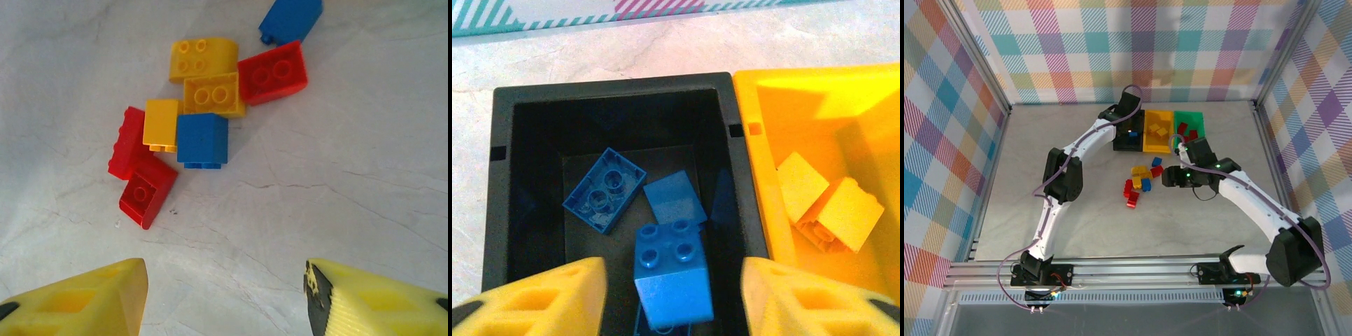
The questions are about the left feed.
the table @ (350,175) distance from the surface at (152,270) (millimetres) = 198
the surface at (44,277) distance from the surface at (241,233) (millimetres) = 254
the surface at (291,93) distance from the surface at (25,276) (millimetres) = 373
the surface at (266,41) distance from the surface at (317,293) (millimetres) = 193
